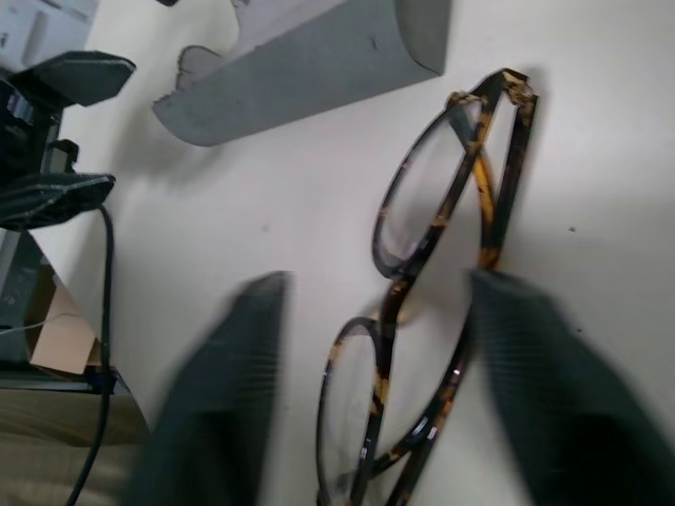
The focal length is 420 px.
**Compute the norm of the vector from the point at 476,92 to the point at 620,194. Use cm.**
~4.8cm

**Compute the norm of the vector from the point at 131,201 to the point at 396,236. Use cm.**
~24.0cm

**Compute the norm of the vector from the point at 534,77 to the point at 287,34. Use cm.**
~8.1cm

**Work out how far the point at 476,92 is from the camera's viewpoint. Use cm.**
Approximately 12.0cm.

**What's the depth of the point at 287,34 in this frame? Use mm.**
About 143mm from the camera.

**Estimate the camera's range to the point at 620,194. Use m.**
Maybe 0.095m.

